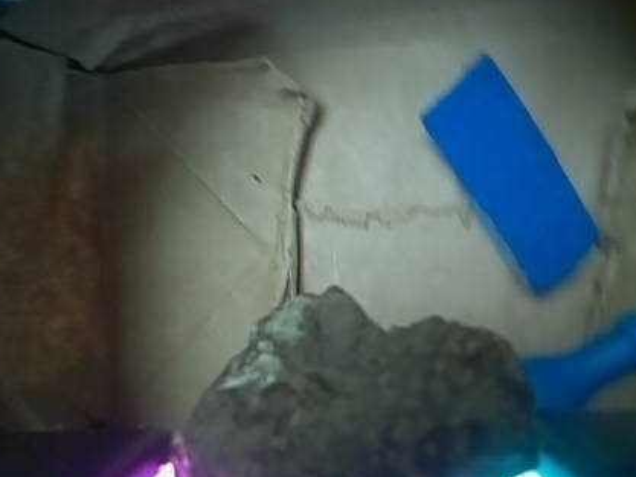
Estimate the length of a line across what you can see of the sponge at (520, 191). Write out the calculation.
Actual span ≈ 7.1 cm
Endpoints: (456, 85), (570, 273)
Span in the image = √((570 - 456)² + (273 - 85)²) = 220 px
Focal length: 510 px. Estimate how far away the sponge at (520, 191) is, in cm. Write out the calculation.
Depth = focal length × actual span / span in the image = 510 × 7.1 / 220 = 16.5 cm
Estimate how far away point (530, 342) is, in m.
0.173
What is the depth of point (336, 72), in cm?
18.4
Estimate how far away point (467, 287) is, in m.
0.178
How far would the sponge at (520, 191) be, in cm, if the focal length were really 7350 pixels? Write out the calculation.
Depth = focal length × actual span / span in the image = 7350 × 7.1 / 220 = 237.2 cm
